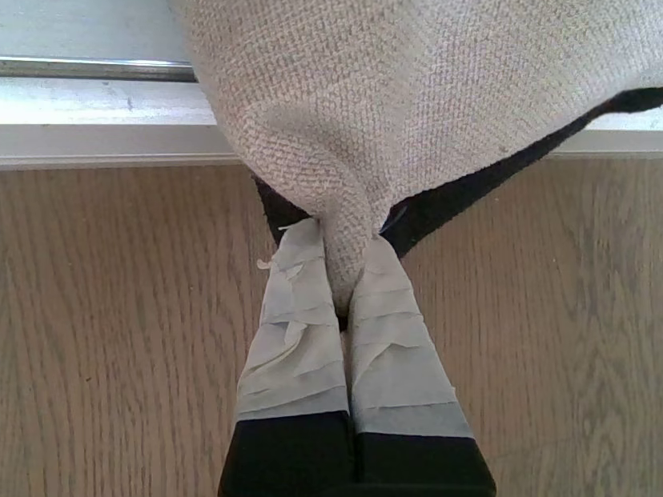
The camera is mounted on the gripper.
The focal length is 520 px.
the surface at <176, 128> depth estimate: 22.0 cm
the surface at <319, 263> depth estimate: 11.6 cm
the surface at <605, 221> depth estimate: 42.4 cm
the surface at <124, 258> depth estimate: 27.0 cm
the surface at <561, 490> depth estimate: 42.2 cm
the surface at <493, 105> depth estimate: 15.0 cm
